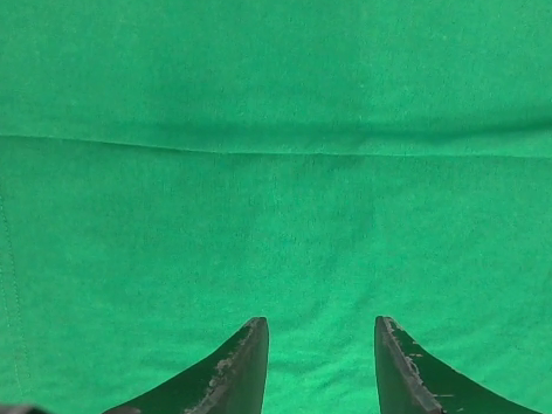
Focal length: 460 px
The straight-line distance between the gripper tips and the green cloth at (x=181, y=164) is 12.1 cm.
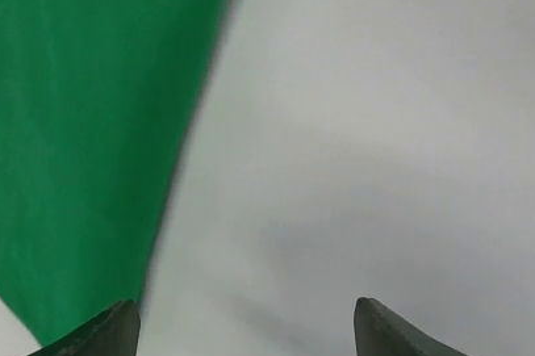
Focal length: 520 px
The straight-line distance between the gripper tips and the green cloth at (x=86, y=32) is 17.8 cm.
